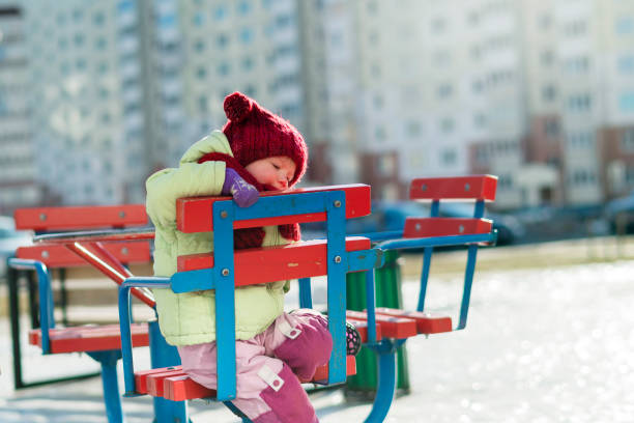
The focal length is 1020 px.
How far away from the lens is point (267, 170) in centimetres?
351

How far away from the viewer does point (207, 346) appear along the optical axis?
3.38m

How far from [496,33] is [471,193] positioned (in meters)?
72.5

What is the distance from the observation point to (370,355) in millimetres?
6781

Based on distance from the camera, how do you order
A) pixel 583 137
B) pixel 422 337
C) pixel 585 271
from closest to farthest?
1. pixel 422 337
2. pixel 585 271
3. pixel 583 137

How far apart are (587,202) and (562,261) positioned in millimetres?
53629

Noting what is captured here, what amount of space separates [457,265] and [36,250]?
52.3 feet

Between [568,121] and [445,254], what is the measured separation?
4837cm

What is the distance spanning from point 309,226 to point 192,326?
94.9 ft

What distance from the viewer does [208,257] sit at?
323cm

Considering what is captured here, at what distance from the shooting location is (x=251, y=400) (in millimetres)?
3420

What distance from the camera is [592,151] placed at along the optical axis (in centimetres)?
7344

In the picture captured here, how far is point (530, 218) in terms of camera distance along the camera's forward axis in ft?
179

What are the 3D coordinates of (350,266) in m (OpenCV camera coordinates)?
(0.12, 0.19, 3.55)

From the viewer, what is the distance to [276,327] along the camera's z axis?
3.51m

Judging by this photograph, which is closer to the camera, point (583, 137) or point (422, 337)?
point (422, 337)

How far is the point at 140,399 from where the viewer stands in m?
7.11

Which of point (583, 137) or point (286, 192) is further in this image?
point (583, 137)

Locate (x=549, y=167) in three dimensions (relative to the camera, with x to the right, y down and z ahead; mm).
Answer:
(16820, -3184, 73688)

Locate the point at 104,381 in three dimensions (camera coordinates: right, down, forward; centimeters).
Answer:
(-110, 88, 527)

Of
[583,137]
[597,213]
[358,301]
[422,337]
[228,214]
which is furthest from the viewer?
[583,137]

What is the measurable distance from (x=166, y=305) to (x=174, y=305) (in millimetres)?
49

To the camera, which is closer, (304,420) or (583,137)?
(304,420)
